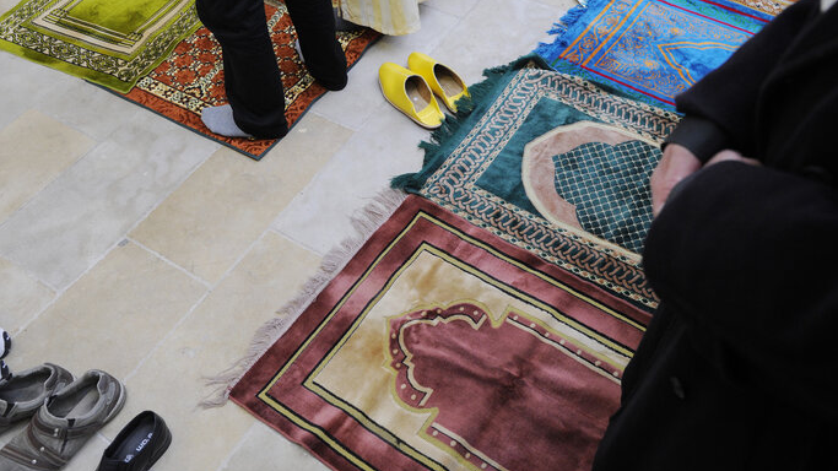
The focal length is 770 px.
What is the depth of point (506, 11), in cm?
228.6
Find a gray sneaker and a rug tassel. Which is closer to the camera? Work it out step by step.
Gray sneaker: at (54, 434), depth ≈ 148.8 cm
Rug tassel: at (304, 294), depth ≈ 169.7 cm
Comparison: 148.8 < 169.7
Answer: gray sneaker
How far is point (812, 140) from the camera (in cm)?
89.6
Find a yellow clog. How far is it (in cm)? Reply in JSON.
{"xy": [410, 95], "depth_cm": 205.8}
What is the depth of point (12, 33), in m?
2.294
